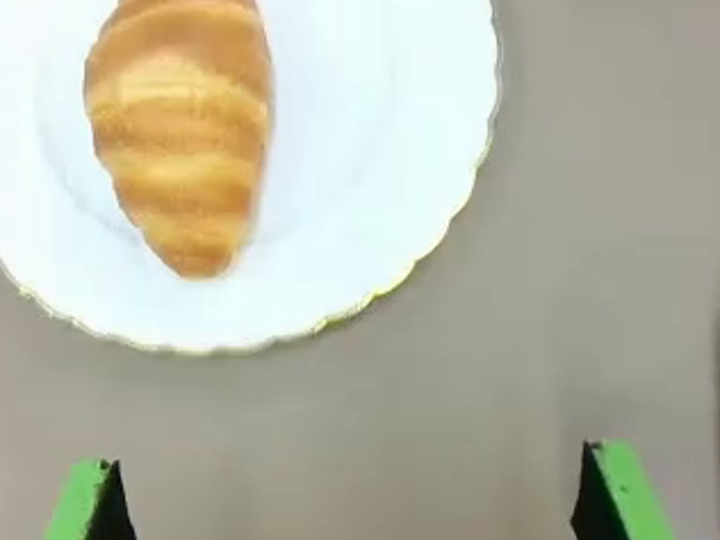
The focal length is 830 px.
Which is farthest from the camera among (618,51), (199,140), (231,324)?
(618,51)

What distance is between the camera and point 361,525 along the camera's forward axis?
28.7 cm

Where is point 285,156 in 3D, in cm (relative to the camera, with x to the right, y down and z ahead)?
(-2.8, -4.3, 30.6)

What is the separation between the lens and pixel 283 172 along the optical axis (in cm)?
30.4

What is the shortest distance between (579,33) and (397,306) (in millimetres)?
131

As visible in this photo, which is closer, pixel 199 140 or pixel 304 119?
pixel 199 140

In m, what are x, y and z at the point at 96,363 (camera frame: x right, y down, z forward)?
(-0.100, 0.036, 0.301)

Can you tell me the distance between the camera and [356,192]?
29.8cm

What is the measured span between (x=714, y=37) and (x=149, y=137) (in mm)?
227

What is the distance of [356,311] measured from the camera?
29.9cm

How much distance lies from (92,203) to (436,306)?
13.6 cm

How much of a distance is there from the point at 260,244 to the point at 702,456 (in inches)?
7.19

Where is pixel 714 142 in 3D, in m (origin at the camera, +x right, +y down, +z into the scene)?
(0.140, -0.049, 0.302)

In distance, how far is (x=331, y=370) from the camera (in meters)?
0.297

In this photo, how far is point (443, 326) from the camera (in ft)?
0.975

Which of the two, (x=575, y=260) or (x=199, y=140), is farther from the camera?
(x=575, y=260)

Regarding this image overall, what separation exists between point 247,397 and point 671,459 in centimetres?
15.8

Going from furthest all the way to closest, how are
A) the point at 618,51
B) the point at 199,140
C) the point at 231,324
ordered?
the point at 618,51, the point at 231,324, the point at 199,140

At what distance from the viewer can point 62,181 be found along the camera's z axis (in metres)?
0.306

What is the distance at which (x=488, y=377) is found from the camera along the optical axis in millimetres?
293

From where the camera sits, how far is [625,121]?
12.02 inches

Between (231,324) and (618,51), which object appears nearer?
(231,324)

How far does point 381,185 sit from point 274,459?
0.106 meters
